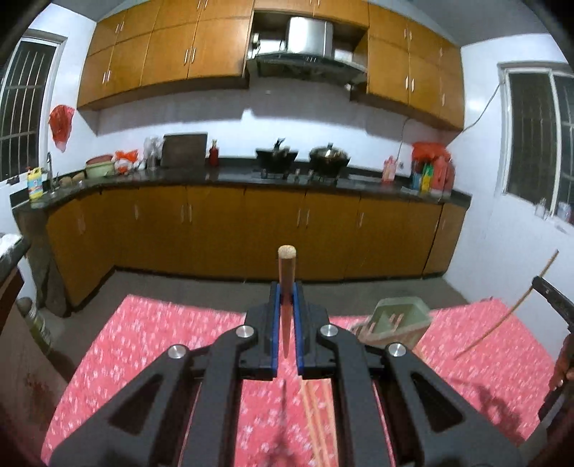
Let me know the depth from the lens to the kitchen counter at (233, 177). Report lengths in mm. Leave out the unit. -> 1374
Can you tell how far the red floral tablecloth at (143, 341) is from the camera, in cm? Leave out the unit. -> 33.6
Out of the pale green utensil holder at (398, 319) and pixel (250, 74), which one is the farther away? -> pixel (250, 74)
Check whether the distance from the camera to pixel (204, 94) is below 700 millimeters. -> No.
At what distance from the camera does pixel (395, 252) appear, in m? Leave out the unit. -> 1.619
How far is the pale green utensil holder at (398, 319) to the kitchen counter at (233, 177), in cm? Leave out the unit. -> 128.5
